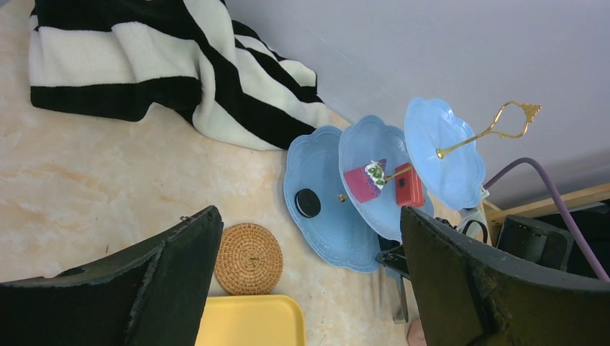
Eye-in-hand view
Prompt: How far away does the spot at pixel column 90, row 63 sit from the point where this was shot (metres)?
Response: Depth: 0.317 metres.

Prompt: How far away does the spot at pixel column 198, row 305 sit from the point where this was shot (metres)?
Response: Depth: 0.120 metres.

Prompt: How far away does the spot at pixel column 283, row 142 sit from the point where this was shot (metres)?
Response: Depth: 0.500 metres.

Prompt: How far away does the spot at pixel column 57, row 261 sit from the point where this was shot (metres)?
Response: Depth: 0.292 metres.

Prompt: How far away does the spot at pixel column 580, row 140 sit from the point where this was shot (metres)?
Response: Depth: 0.663 metres.

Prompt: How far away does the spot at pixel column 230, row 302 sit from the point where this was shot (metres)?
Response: Depth: 0.363 metres.

